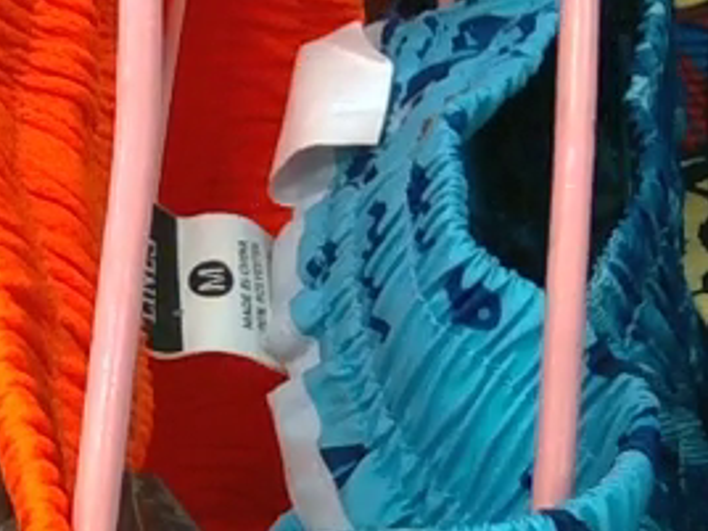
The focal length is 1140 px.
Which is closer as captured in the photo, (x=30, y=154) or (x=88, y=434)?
(x=88, y=434)

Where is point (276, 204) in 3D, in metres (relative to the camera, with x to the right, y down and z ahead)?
(-0.015, -0.011, 0.209)

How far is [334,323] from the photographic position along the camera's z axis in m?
0.181

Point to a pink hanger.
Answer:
(128, 114)

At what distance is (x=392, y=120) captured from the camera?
8.13 inches

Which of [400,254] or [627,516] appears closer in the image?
[627,516]

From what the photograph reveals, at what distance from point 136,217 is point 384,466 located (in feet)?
0.168

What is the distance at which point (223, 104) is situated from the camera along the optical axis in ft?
0.690

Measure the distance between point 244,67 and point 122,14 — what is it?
0.065m

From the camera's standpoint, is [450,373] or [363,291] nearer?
[450,373]

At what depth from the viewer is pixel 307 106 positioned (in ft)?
0.688

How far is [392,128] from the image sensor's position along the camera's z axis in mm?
205

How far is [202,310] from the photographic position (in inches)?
7.34

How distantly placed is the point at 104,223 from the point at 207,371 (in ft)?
0.145

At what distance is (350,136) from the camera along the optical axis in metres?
0.203

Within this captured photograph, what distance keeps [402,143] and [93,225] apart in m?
0.065

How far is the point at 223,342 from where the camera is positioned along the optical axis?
0.612ft

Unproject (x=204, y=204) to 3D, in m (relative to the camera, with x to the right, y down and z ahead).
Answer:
(-0.027, -0.011, 0.203)
